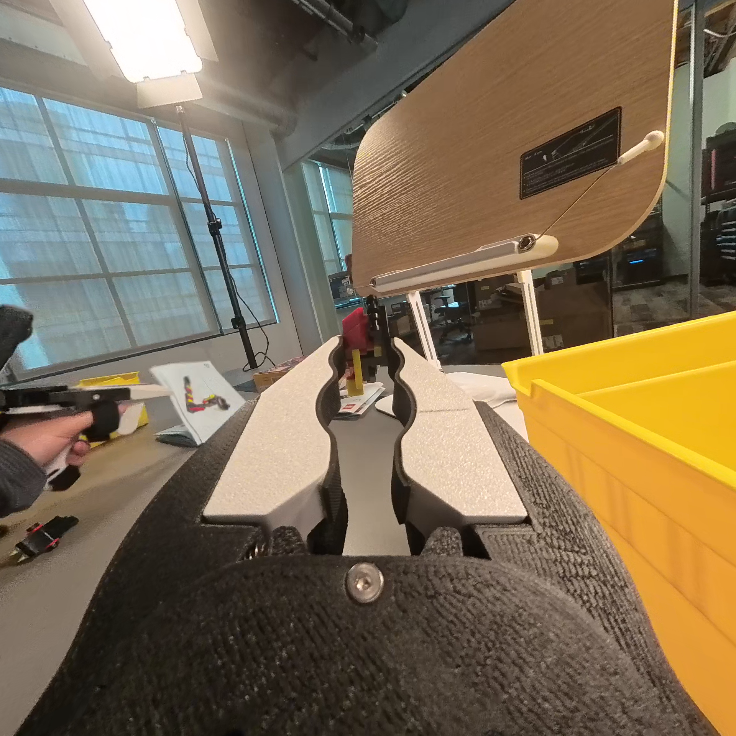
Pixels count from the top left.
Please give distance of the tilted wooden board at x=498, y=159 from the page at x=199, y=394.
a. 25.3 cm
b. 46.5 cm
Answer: b.
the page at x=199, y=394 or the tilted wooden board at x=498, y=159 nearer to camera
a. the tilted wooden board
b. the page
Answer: a.
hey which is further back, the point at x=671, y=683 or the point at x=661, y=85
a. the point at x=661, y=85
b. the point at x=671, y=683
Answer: a.
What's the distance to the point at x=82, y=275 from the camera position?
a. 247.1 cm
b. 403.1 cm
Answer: a.
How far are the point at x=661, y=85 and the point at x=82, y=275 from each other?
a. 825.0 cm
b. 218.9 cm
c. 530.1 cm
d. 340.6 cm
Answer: d.
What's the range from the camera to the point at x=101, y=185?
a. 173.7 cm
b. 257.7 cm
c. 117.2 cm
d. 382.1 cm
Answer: b.
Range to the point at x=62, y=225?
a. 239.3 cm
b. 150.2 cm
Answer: a.
